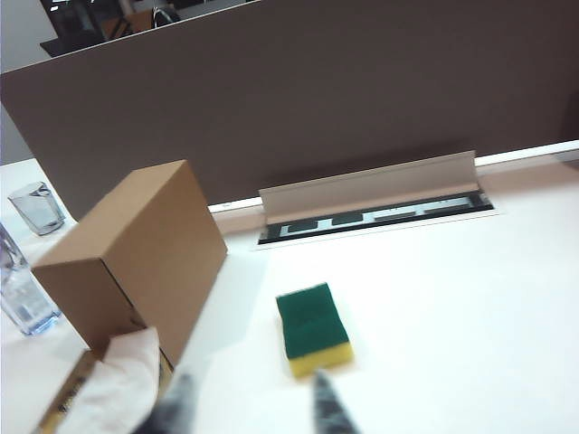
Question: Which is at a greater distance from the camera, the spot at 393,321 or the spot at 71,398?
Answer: the spot at 393,321

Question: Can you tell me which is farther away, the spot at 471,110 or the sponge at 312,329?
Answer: the spot at 471,110

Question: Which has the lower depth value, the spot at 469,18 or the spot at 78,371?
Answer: the spot at 78,371

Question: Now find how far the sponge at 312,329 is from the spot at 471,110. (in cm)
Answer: 45.0 centimetres

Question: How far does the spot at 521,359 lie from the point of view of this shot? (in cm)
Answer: 39.9 centimetres

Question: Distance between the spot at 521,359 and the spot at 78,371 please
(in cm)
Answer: 45.5 centimetres

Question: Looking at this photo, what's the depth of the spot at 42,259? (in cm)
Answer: 44.5 centimetres

